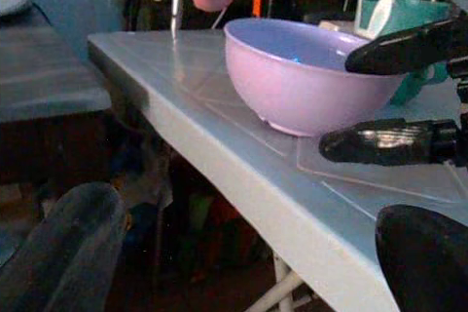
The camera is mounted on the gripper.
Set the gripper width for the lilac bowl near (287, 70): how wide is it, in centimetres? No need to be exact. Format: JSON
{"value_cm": 12}
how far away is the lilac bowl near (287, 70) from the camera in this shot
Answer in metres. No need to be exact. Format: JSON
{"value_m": 0.25}
